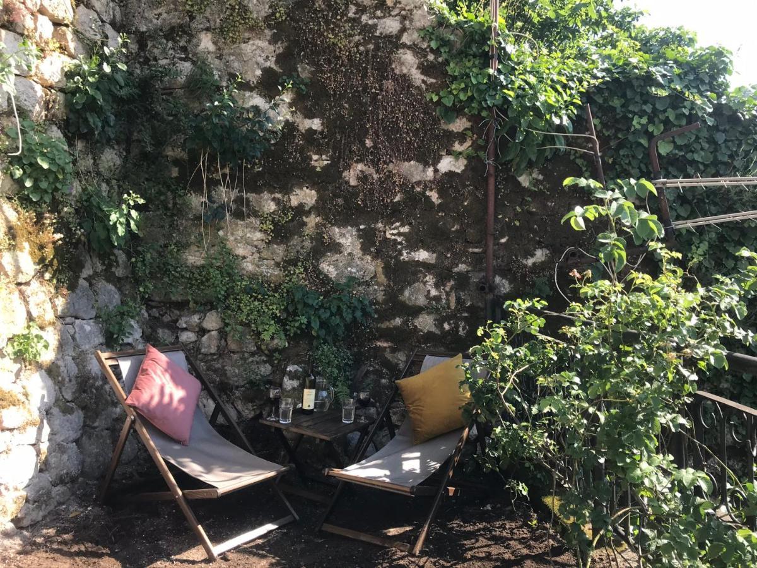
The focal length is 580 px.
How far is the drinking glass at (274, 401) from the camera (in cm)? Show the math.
Edge pixels: (275, 385), (272, 420)
True size ≈ 21.8 cm
Size in the image = √((275 − 272)² + (420 − 385)²) = 35 px
Distance = focal length × true size / size in the image = 580 × 21.8 / 35 = 361.3 cm
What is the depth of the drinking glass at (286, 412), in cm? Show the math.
Edge pixels: (286, 397), (285, 424)
True size ≈ 15.1 cm
Size in the image = √((286 − 285)² + (424 − 397)²) = 27 px
Distance = focal length × true size / size in the image = 580 × 15.1 / 27 = 324.4 cm
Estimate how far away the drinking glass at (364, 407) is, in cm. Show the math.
Edge pixels: (363, 390), (365, 420)
True size ≈ 18.5 cm
Size in the image = √((365 − 363)² + (420 − 390)²) = 30 px
Distance = focal length × true size / size in the image = 580 × 18.5 / 30 = 357.7 cm
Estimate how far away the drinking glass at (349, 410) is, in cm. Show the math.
Edge pixels: (349, 397), (346, 424)
True size ≈ 15.6 cm
Size in the image = √((349 − 346)² + (424 − 397)²) = 27 px
Distance = focal length × true size / size in the image = 580 × 15.6 / 27 = 335.1 cm
